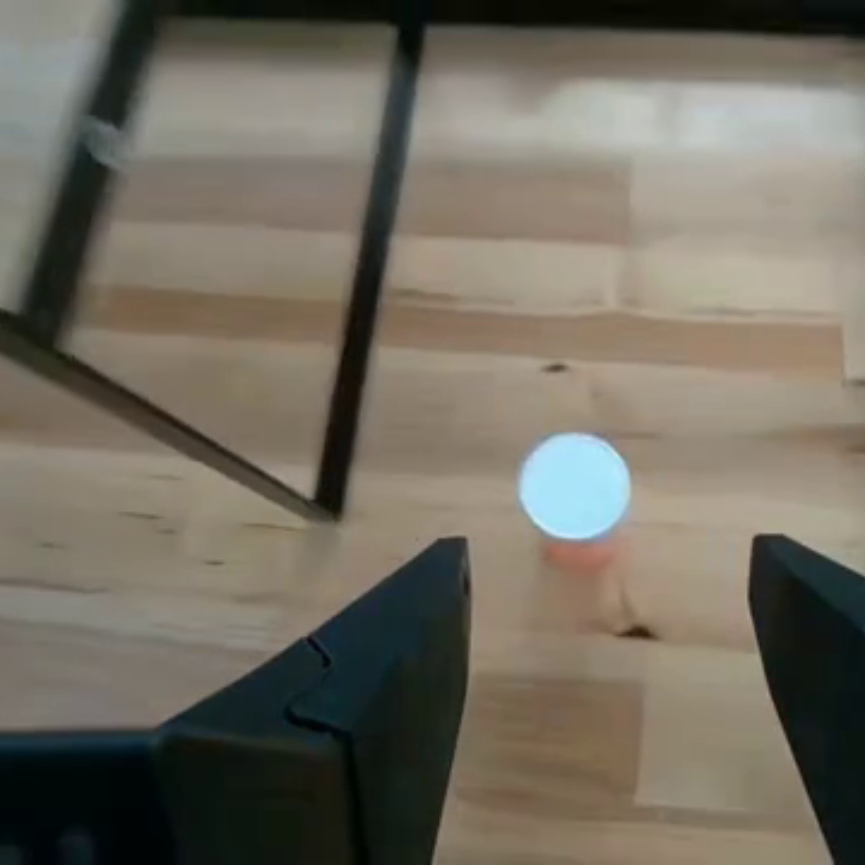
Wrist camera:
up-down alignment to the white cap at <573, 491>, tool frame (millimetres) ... 22 down
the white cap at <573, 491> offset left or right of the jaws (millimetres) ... 5 to the left
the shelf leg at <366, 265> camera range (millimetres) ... 280
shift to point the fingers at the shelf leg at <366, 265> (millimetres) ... 77 to the left, 14 up
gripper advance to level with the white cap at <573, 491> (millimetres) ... 73
